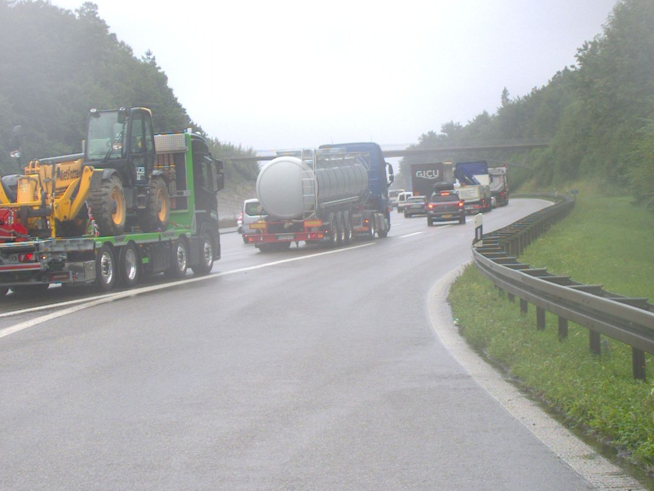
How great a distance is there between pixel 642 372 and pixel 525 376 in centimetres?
150

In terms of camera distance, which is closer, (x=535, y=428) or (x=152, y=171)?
(x=535, y=428)

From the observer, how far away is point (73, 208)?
31.3 metres

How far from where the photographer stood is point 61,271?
29416 millimetres

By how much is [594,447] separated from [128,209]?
22278mm

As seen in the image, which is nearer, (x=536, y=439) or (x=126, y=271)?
(x=536, y=439)

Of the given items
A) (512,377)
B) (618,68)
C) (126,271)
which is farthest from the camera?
(618,68)

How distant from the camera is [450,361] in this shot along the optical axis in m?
16.9

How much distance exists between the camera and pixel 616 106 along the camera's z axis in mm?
64803

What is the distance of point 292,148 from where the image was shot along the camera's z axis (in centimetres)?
5322

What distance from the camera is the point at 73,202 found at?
31.3 metres

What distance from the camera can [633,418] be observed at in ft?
36.1

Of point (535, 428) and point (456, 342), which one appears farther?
point (456, 342)

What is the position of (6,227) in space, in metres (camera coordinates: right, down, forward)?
(-5.71, -0.31, 29.34)

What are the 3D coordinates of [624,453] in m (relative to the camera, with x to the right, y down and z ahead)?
(1.89, 1.31, 10.50)

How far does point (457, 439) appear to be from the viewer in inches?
441

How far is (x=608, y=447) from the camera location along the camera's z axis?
11184 mm

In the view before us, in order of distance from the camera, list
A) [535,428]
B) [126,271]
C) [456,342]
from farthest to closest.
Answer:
[126,271] → [456,342] → [535,428]

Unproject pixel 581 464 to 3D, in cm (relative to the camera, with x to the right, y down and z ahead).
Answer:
(154, 131, 1000)

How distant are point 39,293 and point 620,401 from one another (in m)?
20.8

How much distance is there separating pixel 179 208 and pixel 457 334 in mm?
15426

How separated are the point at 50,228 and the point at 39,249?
1.62 meters

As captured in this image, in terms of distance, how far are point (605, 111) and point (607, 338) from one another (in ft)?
165
